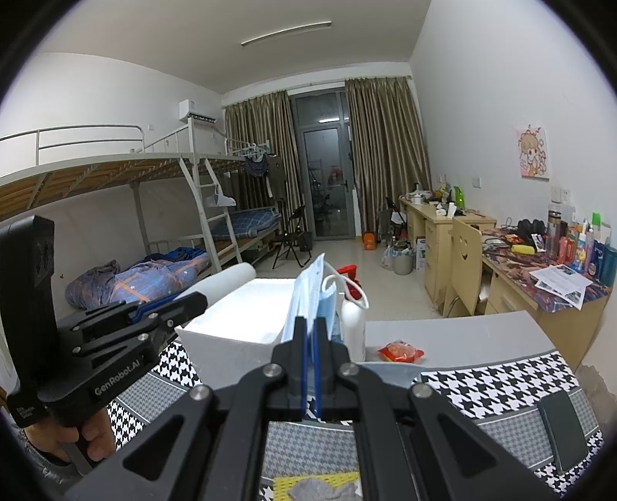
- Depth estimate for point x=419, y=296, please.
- 198.9 cm.
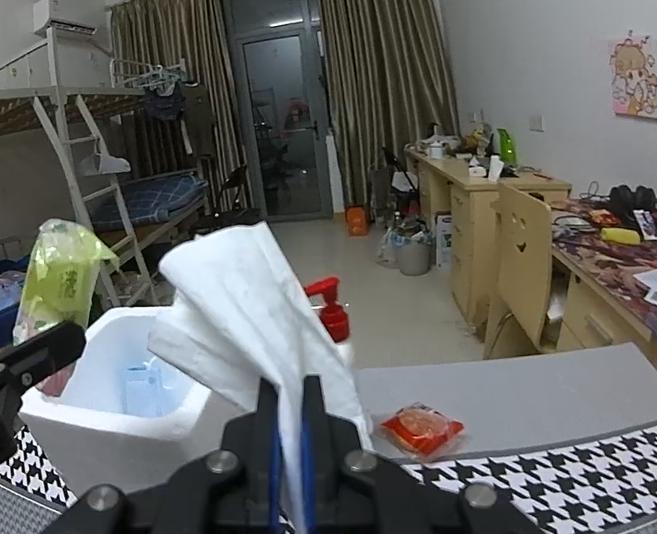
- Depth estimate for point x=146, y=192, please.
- 321.2 cm.
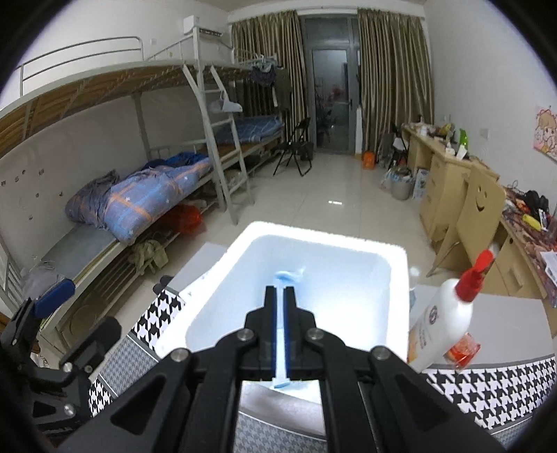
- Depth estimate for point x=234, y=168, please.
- 244.0 cm.
